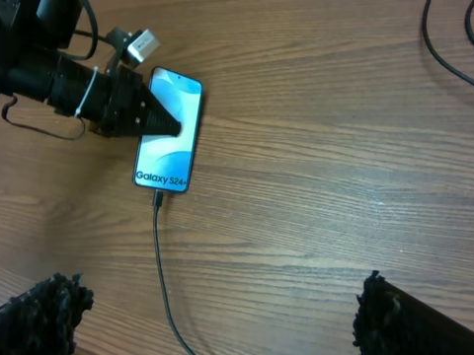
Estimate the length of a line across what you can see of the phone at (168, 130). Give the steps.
Actual span ~ 16.1 cm
Endpoints: (159, 188), (178, 74)
Span in pixels = sqrt((178 - 159)**2 + (188 - 74)**2) = 116 px
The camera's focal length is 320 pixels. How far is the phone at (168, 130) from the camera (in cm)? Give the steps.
Depth = focal length * actual span / span in pixels = 320 * 16.1 / 116 = 44.4 cm
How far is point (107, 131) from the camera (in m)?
0.38
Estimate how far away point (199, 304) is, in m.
0.39
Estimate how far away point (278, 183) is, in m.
0.40
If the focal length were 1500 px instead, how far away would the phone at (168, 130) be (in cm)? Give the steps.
Depth = focal length * actual span / span in pixels = 1500 * 16.1 / 116 = 208.2 cm
